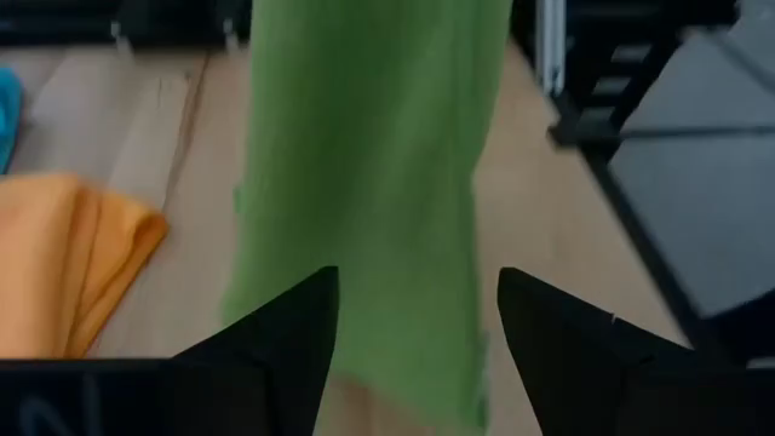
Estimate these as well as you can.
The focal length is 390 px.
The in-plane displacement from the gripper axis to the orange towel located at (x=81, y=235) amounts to 8.1 inches to the left and 1.4 inches down.
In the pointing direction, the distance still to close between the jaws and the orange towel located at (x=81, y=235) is 5.1 inches.
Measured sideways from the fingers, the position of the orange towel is 8.1 inches to the left.
